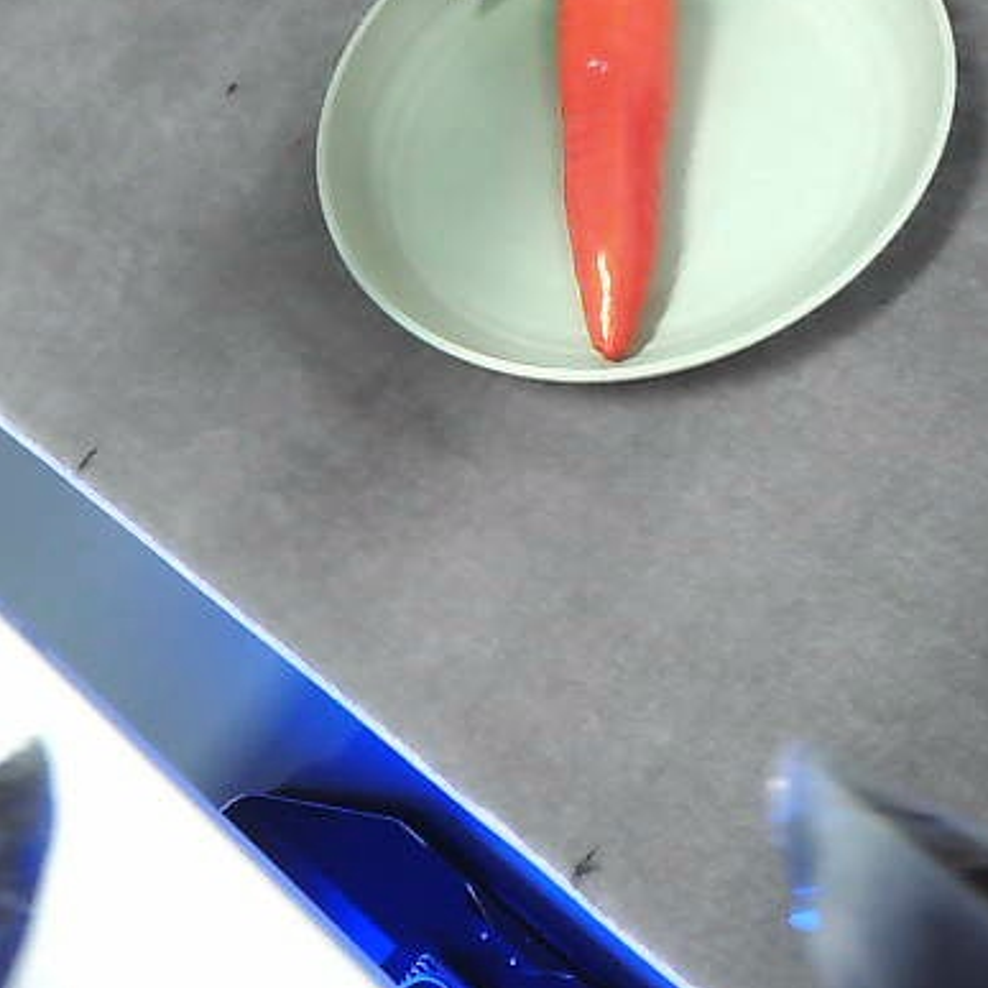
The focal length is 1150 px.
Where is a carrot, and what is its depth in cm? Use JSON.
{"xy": [616, 14], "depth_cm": 35.6}
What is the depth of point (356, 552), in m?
0.36
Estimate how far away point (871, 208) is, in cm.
34.0
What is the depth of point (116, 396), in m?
0.41
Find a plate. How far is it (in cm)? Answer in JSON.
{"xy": [815, 85], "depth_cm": 36.9}
